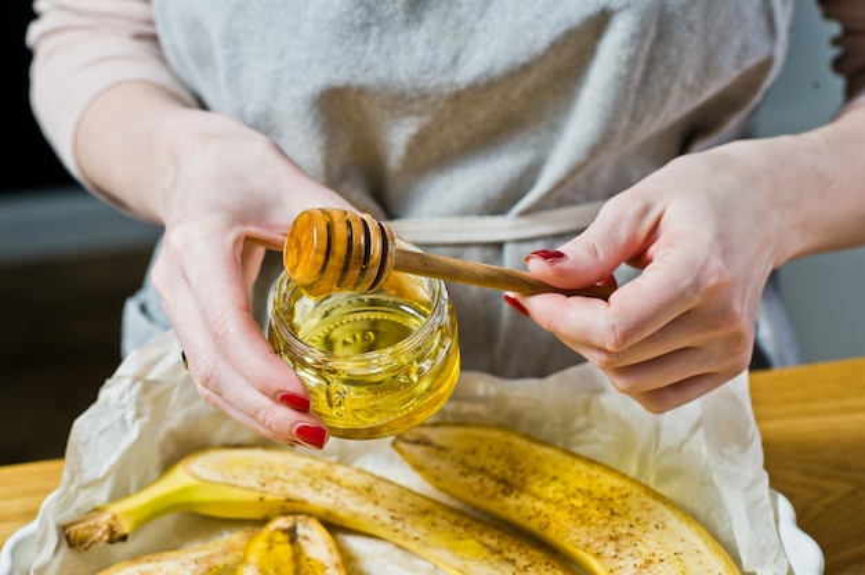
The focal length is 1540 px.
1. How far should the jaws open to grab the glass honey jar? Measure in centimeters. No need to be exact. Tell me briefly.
Close to 8 cm.
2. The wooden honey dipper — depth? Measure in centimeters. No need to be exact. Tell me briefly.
About 53 cm from the camera.
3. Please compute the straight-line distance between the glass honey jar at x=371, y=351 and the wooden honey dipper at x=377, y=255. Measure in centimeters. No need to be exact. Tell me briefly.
roughly 9 cm
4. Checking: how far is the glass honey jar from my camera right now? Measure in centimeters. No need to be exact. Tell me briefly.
Roughly 61 cm.
